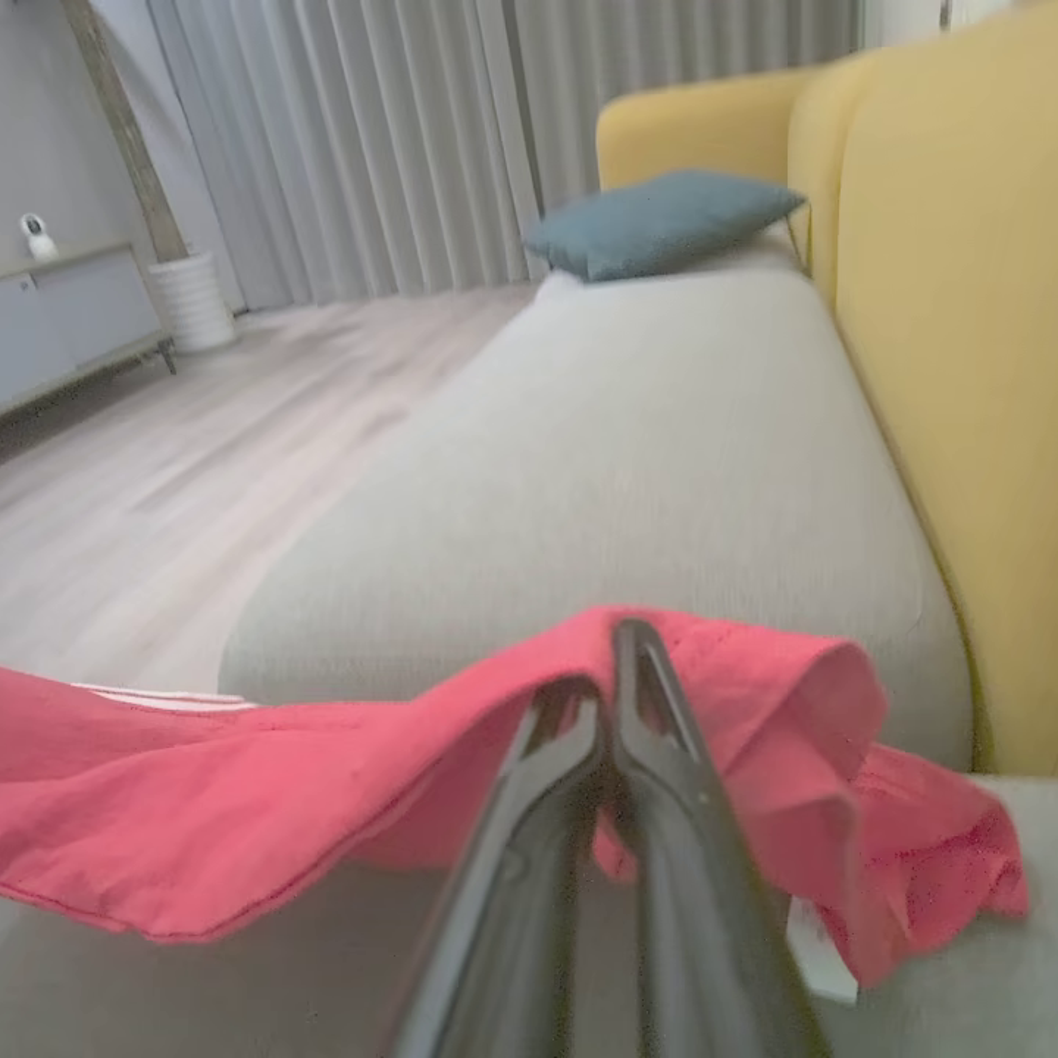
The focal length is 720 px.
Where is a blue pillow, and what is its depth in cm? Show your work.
Position in the image: (641, 229)
Endpoints: (546, 258), (785, 187)
Span in the image = √((785 - 546)² + (258 - 187)²) = 249 px
Actual span ≈ 50.8 cm
Distance = focal length · actual span / span in the image = 720 · 50.8 / 249 = 146.9 cm
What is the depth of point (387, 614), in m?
0.54
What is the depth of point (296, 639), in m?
0.54
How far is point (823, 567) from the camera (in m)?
0.51
